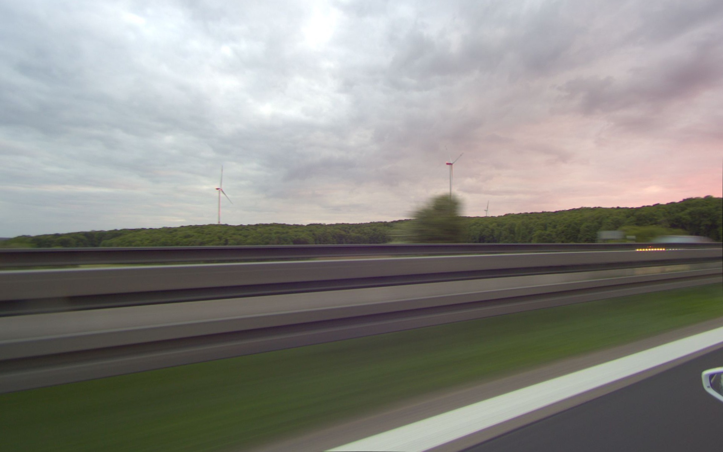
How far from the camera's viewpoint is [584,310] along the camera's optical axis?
6.27 m

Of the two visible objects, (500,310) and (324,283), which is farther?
(500,310)

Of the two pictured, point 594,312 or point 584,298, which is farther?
point 594,312

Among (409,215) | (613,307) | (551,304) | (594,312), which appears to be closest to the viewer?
(551,304)

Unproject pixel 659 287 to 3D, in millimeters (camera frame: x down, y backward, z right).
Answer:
(1031, -6756, 5389)

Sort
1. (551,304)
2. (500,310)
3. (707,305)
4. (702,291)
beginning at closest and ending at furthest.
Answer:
(500,310)
(551,304)
(707,305)
(702,291)

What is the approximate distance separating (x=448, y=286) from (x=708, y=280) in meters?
5.59

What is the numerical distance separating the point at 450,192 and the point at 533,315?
2426 centimetres

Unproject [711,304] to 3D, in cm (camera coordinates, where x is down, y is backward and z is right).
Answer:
(142, -726, 681)

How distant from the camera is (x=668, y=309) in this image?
6.83 metres

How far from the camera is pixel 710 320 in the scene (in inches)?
247

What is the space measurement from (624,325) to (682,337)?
69 centimetres

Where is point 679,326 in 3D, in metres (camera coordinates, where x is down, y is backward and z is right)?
(1.50, -5.91, 5.03)

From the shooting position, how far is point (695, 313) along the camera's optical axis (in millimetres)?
6604

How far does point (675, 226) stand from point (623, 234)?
5.71m

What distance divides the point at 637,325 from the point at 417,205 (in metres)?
22.0

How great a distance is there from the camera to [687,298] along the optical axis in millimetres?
7698

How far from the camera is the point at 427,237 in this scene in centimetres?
2657

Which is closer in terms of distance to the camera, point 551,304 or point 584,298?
point 551,304

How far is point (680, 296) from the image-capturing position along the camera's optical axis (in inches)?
307

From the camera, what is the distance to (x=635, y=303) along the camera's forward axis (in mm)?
7018

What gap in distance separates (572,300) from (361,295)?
15.0 ft

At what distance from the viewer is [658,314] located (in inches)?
250
